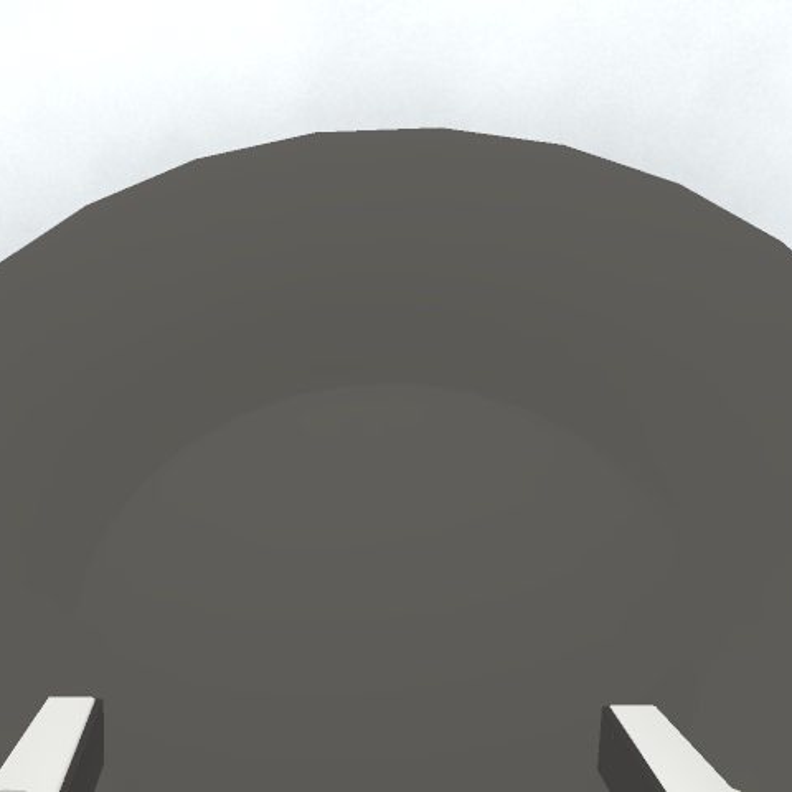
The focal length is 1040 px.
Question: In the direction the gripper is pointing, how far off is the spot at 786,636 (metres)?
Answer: 0.074 metres

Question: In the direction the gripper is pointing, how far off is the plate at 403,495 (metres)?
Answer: 0.077 metres

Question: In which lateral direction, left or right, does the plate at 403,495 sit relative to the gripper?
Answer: right

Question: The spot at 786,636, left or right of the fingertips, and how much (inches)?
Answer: 4.1 inches right

